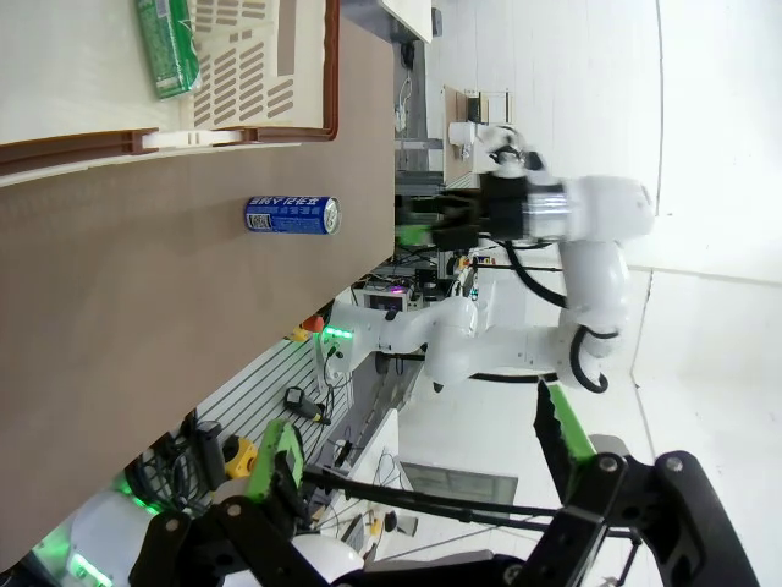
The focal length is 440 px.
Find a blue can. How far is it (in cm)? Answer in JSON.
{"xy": [291, 217], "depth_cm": 58.4}
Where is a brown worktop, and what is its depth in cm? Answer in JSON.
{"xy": [148, 318], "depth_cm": 44.7}
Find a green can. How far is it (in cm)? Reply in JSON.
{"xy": [165, 42], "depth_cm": 35.2}
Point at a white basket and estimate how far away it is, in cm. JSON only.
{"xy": [246, 133], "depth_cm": 27.2}
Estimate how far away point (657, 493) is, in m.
0.090
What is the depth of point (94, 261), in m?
0.368
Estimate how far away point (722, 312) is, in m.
3.973
